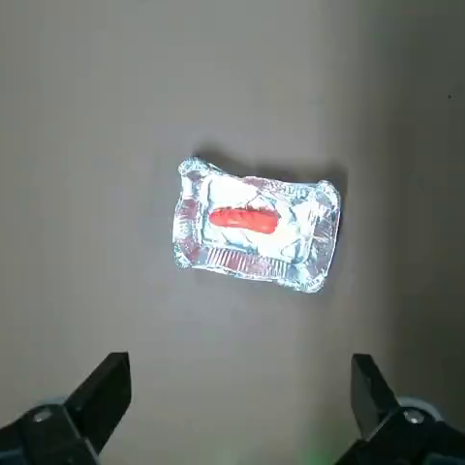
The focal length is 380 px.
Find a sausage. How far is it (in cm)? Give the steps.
Position in the image: (244, 220)
Edges: (211, 212), (277, 223)
Span in the image = sqrt((277 - 211)^2 + (223 - 212)^2) = 67 px
Physical span: about 9.4 cm
Distance from the camera = focal length * physical span / span in the image = 380 * 9.4 / 67 = 53.3 cm
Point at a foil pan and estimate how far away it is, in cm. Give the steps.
Position in the image: (190, 238)
Edges: (175, 211), (336, 240)
Span in the image = sqrt((336 - 175)^2 + (240 - 211)^2) = 164 px
Physical span: about 22.3 cm
Distance from the camera = focal length * physical span / span in the image = 380 * 22.3 / 164 = 51.7 cm
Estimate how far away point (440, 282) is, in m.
0.557
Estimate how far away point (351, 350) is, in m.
0.594
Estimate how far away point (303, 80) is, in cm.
50.5
